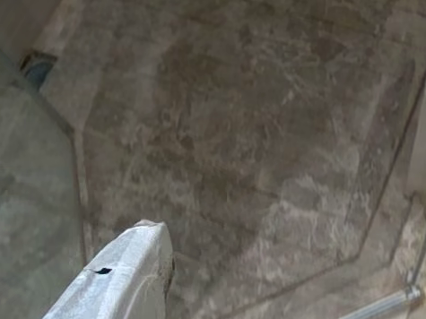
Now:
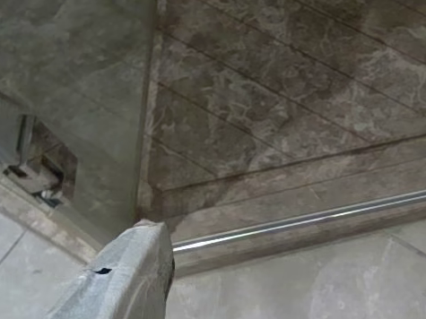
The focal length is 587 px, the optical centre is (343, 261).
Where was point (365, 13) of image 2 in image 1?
[257, 172]
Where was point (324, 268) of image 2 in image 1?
out of view
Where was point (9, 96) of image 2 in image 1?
out of view
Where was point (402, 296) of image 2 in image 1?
out of view
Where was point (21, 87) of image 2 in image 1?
out of view
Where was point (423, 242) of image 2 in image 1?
out of view
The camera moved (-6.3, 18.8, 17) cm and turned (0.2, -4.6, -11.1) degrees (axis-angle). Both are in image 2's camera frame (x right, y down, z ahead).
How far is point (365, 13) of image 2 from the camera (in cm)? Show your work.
Same point in image 1: (257, 172)
Lens distortion: small
Without the rotation = (257, 172) rotated by (-0.2, 4.6, 11.1) degrees = (323, 164)
Shift in y = 164 - 13 = 151 px
Pixels from centre = 164 - 261 = -97 px
Depth = (focal length × move down - pixels from centre × move ahead) / shift = (587 × 18.8 - (-97) × 17) / 151 = (11035.6 - (-1649)) / 151 = 12684.6 / 151 = 84.0 cm
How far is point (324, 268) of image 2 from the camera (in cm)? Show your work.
Same point in image 1: out of view, so can't triangulate
Depth ≈ 73.0 cm
